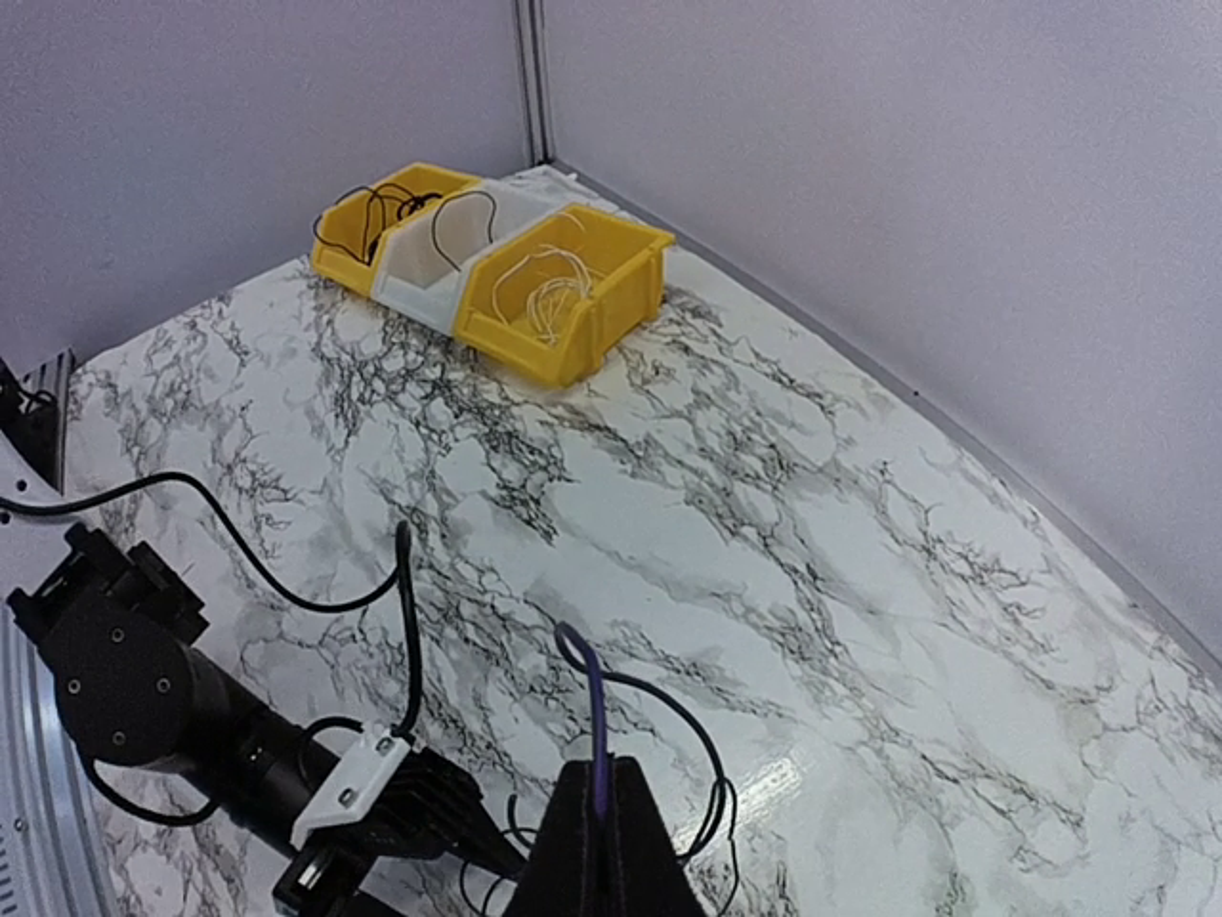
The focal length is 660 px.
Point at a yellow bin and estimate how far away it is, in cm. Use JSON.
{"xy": [604, 319], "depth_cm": 53.1}
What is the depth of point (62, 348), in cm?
66.5
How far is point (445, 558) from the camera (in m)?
0.443
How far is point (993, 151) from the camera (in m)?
0.371
